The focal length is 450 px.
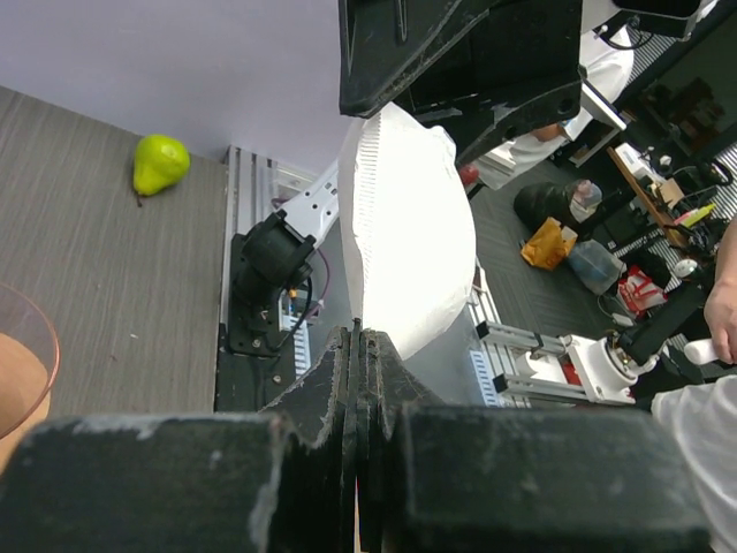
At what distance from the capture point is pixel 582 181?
3136mm

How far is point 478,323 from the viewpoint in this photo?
0.91m

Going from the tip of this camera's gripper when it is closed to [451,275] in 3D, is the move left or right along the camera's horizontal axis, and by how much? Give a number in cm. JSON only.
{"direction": "right", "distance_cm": 3.3}

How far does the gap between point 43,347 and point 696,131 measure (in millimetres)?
4981

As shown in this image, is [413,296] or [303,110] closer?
[413,296]

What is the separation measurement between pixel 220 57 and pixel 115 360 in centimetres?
46.3

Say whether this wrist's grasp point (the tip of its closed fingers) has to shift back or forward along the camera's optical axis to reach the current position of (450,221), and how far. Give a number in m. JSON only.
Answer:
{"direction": "forward", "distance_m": 0.020}

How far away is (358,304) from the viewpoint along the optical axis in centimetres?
15.0

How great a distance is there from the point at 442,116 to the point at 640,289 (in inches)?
159.10

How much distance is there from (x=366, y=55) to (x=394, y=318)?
99 mm

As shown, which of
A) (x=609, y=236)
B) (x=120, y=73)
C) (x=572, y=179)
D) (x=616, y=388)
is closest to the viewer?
(x=120, y=73)

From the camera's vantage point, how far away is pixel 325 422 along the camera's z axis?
71mm

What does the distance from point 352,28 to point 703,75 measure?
5.14 metres

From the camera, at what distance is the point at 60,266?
0.52m

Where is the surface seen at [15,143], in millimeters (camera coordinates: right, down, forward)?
(-457, -175, 577)

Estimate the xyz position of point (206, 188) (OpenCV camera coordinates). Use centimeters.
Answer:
(-26.0, -14.4, 71.9)

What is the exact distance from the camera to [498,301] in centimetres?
260.3

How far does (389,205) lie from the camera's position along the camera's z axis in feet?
0.54

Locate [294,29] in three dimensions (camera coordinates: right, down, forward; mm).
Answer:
(-111, -367, 660)

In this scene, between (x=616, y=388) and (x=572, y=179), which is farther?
(x=572, y=179)

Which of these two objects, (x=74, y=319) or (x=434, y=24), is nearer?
(x=434, y=24)

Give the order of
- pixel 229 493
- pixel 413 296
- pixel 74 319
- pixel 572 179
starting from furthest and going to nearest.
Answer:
pixel 572 179 > pixel 74 319 > pixel 413 296 > pixel 229 493

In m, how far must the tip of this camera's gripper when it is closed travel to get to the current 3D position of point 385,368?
0.05

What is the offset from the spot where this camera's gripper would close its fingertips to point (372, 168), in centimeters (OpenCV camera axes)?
(0.4, -5.8, 1.6)

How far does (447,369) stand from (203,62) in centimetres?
62.8

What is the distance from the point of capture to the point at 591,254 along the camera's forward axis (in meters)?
3.37

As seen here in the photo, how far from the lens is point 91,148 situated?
0.64 meters
